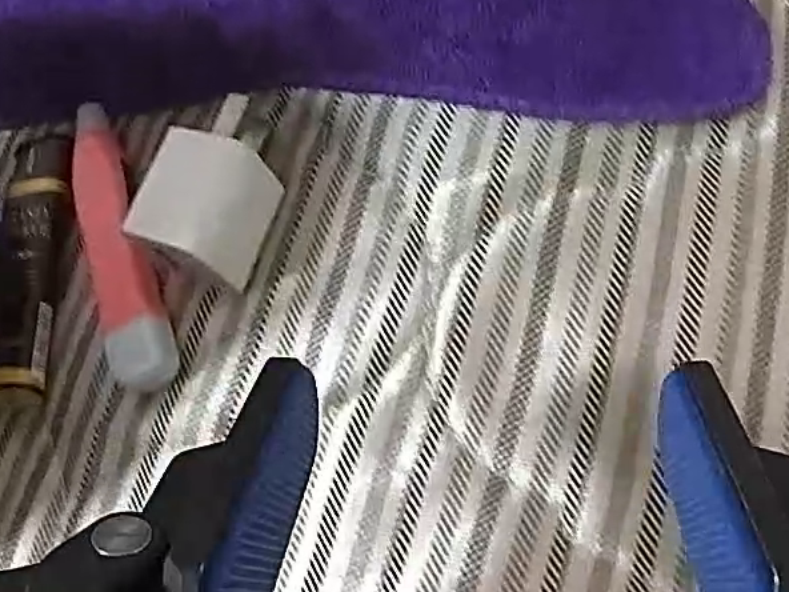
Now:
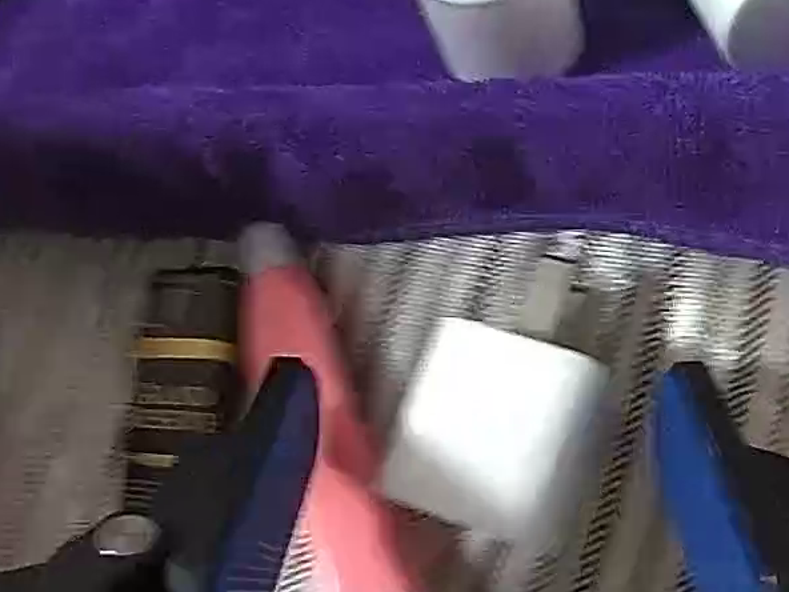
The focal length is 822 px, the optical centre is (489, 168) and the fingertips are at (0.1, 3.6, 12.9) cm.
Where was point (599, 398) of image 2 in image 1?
[252, 172]
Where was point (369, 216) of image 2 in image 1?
[148, 90]
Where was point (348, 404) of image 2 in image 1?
[121, 202]
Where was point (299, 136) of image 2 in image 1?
[97, 38]
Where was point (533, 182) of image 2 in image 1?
[232, 51]
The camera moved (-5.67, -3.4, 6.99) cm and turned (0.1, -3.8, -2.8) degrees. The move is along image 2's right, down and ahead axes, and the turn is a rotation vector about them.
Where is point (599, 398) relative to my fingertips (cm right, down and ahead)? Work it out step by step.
Same point in image 1: (252, 172)
Lens distortion: small
Without the rotation = (252, 172) rotated by (-0.1, 3.8, 2.8) degrees = (310, 163)
Disparity in x = 310 - 599 = -289 px
Pixels from centre = 310 - 489 = -179 px
Depth = (focal length · move right - pixels from centre · move ahead) / disparity = (822 · (-5.67) - (-179) · 6.99) / (-289) = (-4660.74 - (-1251.21)) / (-289) = -3409.53 / (-289) = 11.8 cm
Right of the camera = (x - centre x) · depth / focal length = (599 - 489) · 11.8 / 822 = 1.6 cm
Down from the camera = (y - centre y) · depth / focal length = (398 - 168) · 11.8 / 822 = 3.3 cm
Offset = (right, down, depth) - fingertips = (1.6, 3.3, 11.8) - (0.1, 3.6, 12.9) = (1.5, -0.3, -1.1) cm
Is that point where the fingertips would close? yes
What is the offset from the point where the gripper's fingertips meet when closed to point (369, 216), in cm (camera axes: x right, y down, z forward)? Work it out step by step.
Same point in image 1: (148, 90)
Lens distortion: too large to triangulate
Depth ≈ 14.6 cm
Right of the camera = (x - centre x) · depth / focal length = (369 - 489) · 14.6 / 822 = -2.1 cm
Down from the camera = (y - centre y) · depth / focal length = (216 - 168) · 14.6 / 822 = 0.9 cm
Offset = (right, down, depth) - fingertips = (-2.1, 0.9, 14.6) - (0.1, 3.6, 12.9) = (-2.2, -2.7, 1.7) cm
Is that point where the fingertips would close? no
